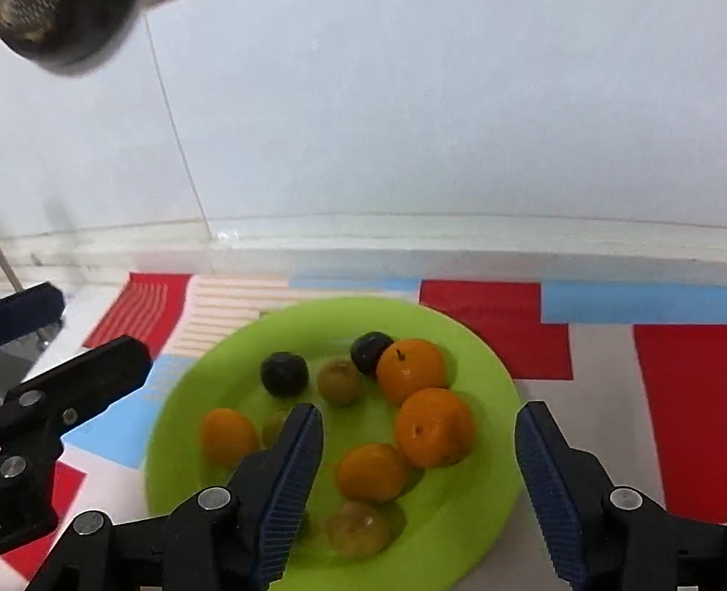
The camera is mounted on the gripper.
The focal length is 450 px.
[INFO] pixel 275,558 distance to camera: 76 mm
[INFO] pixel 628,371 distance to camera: 246 mm
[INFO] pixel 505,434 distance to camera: 216 mm
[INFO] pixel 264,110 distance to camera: 290 mm
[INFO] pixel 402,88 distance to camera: 257 mm
